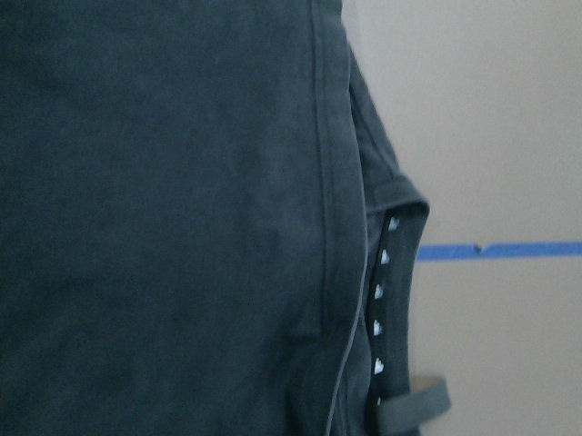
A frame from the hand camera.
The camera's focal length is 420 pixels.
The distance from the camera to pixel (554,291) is 28 centimeters.
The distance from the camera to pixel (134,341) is 19 centimeters.
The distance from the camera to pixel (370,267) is 24 centimeters.
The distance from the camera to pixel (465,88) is 29 centimeters.
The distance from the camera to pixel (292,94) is 24 centimeters.
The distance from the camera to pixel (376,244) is 24 centimeters.
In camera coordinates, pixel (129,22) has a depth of 22 centimeters.
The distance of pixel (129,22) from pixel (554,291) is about 30 centimeters.
